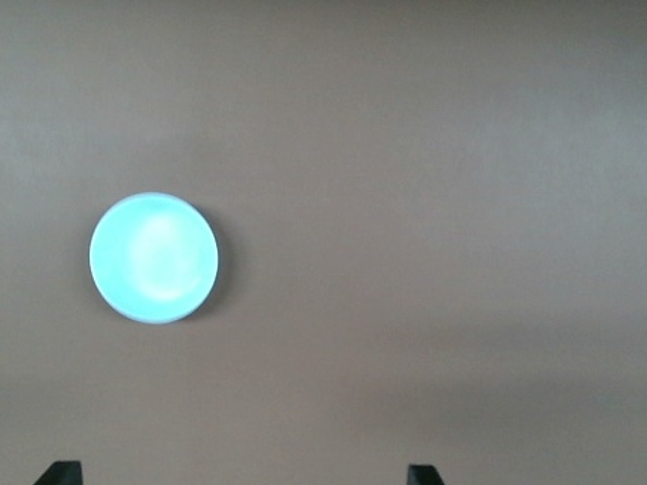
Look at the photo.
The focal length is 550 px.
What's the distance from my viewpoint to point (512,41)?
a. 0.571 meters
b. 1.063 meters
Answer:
a
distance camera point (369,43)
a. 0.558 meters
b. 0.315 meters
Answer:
a
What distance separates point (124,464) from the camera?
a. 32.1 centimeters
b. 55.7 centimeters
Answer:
b
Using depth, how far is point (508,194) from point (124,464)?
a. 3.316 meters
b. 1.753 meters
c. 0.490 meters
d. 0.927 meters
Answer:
c
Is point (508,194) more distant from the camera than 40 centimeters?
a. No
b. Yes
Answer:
b
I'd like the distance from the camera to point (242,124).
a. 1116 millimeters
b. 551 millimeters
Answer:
b
